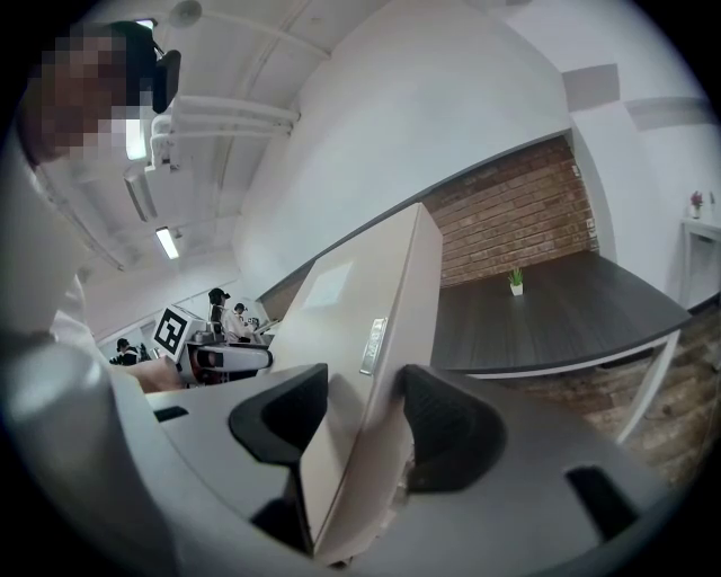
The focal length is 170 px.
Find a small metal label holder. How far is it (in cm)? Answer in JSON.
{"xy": [373, 344], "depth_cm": 9.9}
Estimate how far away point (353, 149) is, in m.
1.09
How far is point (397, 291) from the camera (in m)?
0.11
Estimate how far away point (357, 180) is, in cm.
117.3
